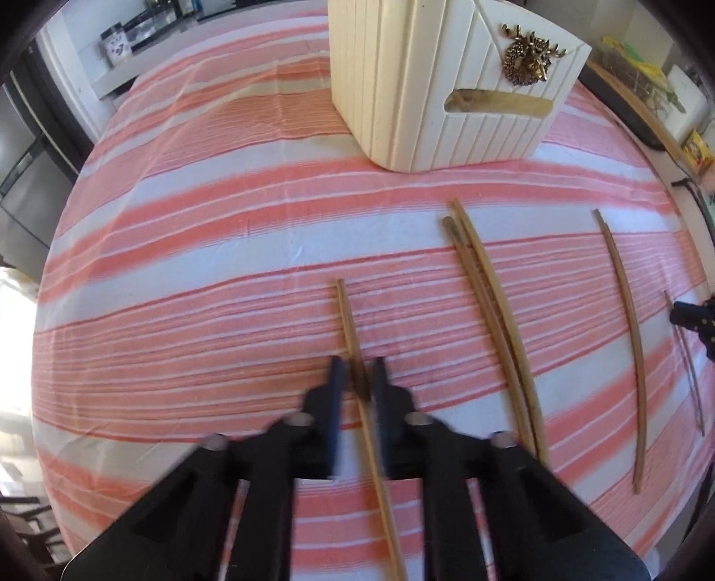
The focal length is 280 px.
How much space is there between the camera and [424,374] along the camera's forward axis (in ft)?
0.402

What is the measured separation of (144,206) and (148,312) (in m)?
0.087

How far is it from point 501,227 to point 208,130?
239 millimetres

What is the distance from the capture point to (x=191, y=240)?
144 mm

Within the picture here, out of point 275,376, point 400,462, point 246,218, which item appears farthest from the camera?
point 246,218

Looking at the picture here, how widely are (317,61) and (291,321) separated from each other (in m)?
0.289

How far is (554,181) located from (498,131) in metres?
0.079

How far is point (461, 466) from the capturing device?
0.059 meters

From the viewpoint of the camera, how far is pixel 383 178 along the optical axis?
0.161m

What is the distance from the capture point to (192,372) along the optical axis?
0.392 ft

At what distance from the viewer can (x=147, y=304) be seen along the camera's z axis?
0.131 m

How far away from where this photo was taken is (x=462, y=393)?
119 millimetres

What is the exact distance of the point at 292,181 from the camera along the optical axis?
0.521 ft

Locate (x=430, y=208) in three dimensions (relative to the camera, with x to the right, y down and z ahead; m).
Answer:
(0.044, -0.052, 0.154)

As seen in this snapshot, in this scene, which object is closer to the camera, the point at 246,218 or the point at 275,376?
the point at 275,376

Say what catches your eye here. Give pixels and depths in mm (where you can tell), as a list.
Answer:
- fridge (23, 179)
- wooden chopstick (347, 313): 132 mm
- white ribbed utensil box (452, 85): 103 mm

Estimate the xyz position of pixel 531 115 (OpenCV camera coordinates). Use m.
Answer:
(0.119, -0.122, 0.129)

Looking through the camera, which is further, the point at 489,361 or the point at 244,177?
the point at 244,177
